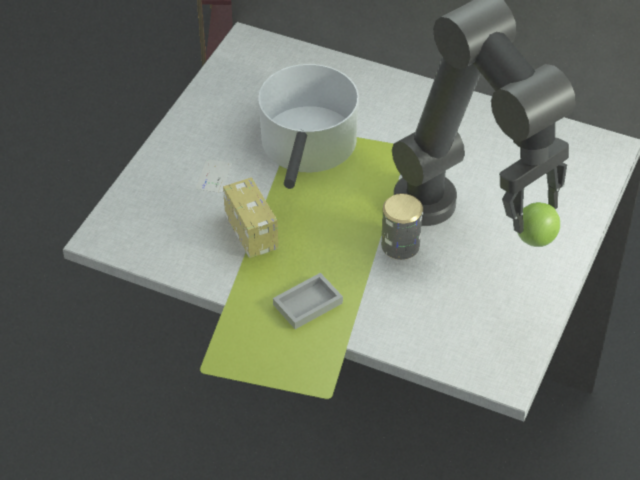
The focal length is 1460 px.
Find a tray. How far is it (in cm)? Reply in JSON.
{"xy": [307, 300], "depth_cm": 270.1}
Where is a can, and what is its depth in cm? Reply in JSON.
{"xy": [401, 226], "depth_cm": 269.9}
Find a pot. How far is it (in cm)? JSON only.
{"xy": [308, 109], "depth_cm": 304.9}
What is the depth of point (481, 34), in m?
2.405
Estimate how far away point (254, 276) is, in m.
2.745
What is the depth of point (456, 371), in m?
2.594
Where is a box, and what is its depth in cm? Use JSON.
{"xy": [250, 217], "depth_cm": 273.7}
